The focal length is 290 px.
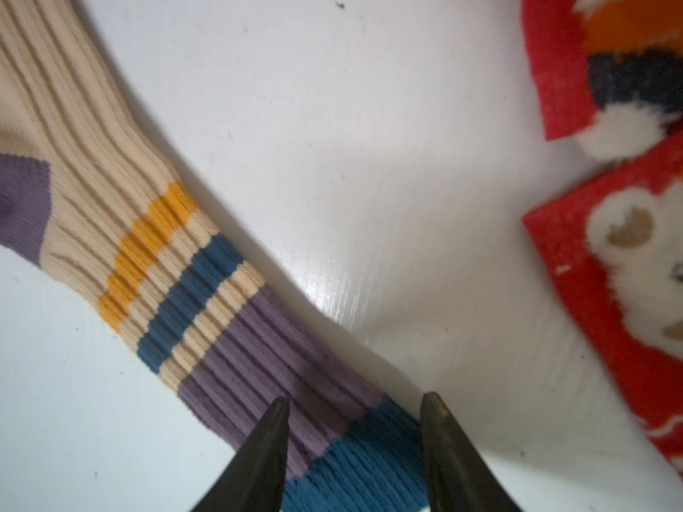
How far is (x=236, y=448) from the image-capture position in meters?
0.12

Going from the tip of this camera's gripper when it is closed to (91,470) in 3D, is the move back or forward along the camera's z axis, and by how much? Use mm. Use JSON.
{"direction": "forward", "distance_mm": 45}

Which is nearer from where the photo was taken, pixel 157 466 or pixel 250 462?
pixel 250 462

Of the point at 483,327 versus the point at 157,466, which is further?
the point at 157,466

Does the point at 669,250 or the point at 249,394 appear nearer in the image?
the point at 669,250

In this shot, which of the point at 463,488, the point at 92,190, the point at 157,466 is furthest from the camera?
the point at 157,466

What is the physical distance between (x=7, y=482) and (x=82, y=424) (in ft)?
0.24

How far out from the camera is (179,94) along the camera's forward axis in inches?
3.72

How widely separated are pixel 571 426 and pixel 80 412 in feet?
0.66

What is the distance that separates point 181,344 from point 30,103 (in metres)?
0.09

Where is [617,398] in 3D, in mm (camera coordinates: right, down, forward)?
(89, 43, 91)

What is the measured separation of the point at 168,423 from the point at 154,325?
4.6cm

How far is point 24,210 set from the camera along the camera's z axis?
0.357ft

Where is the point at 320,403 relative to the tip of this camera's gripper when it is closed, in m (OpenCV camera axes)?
(-0.009, -0.002, 0.006)

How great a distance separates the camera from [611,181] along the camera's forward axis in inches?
2.74

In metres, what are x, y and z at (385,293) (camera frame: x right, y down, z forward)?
(0.015, 0.012, 0.097)

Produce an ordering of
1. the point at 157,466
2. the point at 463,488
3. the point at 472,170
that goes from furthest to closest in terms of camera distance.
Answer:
the point at 157,466 → the point at 472,170 → the point at 463,488

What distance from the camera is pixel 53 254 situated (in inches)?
4.40

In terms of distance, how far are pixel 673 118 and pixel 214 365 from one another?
5.74 inches

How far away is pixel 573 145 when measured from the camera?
0.08m

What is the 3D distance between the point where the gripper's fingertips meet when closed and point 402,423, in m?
0.02

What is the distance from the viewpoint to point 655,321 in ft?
0.25

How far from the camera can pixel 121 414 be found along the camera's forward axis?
0.426 ft

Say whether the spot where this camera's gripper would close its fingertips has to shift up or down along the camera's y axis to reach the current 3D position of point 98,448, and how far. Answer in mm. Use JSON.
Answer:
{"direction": "down", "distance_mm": 34}

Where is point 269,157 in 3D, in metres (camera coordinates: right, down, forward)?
(-0.023, -0.030, 0.094)

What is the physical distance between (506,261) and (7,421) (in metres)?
0.23

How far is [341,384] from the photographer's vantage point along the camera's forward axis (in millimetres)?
100
